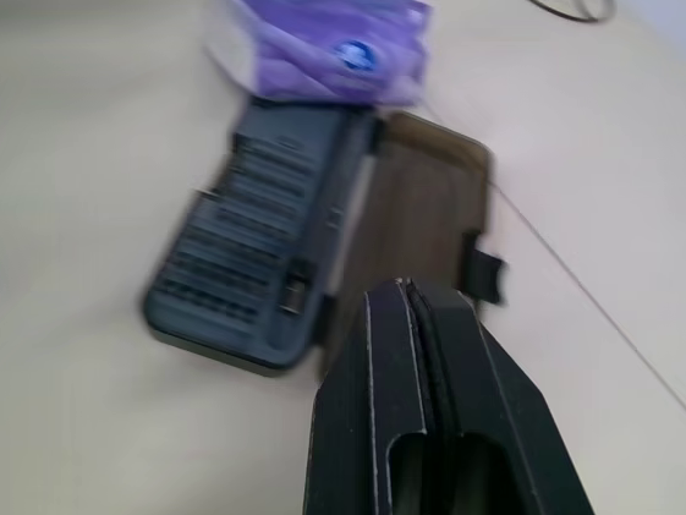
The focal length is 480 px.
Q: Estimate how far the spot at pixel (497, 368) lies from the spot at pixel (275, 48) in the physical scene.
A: ~10.0 in
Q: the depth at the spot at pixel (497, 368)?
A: ~2.6 in
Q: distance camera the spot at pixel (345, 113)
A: ~12.7 in
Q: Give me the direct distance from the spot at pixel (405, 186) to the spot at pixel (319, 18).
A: ~4.5 in
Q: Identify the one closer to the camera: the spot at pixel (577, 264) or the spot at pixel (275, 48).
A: the spot at pixel (275, 48)
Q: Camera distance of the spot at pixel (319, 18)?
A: ~11.7 in
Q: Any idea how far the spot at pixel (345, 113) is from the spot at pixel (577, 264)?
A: ~7.5 in
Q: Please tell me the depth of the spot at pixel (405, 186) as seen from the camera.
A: ~12.4 in
